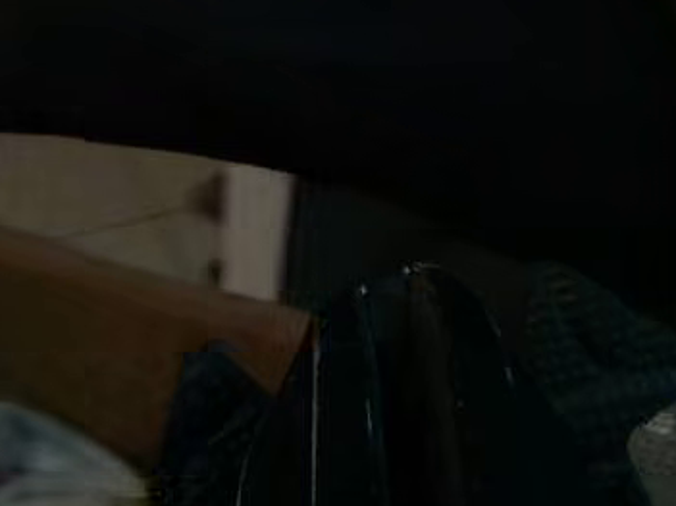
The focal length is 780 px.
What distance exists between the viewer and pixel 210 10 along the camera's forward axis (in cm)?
39.4

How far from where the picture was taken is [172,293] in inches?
14.17

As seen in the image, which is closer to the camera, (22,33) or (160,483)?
(160,483)

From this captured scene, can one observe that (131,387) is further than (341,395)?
Yes

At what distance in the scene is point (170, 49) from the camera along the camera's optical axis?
402 millimetres

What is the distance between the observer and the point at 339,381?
0.083 m

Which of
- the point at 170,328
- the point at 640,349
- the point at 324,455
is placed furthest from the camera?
the point at 170,328

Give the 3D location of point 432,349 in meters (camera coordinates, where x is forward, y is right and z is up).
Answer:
(0.084, 0.010, -0.010)

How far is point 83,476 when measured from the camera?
16.26 inches

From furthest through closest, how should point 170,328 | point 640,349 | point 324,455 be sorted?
point 170,328 → point 640,349 → point 324,455

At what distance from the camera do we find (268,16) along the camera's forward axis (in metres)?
0.391

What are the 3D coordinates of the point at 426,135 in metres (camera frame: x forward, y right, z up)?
(0.395, 0.045, 0.060)

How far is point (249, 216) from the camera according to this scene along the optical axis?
0.829 meters

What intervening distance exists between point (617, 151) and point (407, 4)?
12.5 centimetres

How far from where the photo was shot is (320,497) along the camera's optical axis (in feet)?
0.230

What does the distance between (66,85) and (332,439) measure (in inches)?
15.15

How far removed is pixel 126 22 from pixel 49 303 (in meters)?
0.148

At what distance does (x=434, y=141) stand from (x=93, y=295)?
0.181 m

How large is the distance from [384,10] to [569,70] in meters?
0.095

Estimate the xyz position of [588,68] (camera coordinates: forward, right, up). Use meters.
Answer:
(0.375, 0.121, 0.090)

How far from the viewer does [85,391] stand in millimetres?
402

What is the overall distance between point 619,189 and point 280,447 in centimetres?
34.3

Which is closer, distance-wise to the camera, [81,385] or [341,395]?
[341,395]
